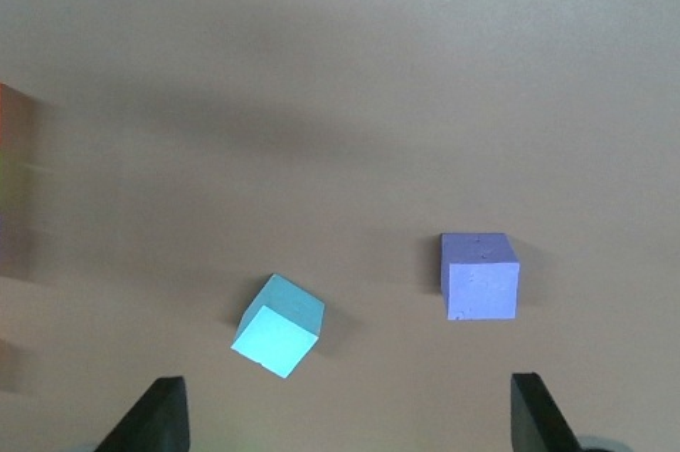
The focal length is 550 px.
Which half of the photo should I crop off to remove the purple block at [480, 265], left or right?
right
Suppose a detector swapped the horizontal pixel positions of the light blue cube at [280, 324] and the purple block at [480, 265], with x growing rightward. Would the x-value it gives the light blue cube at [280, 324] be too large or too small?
too large
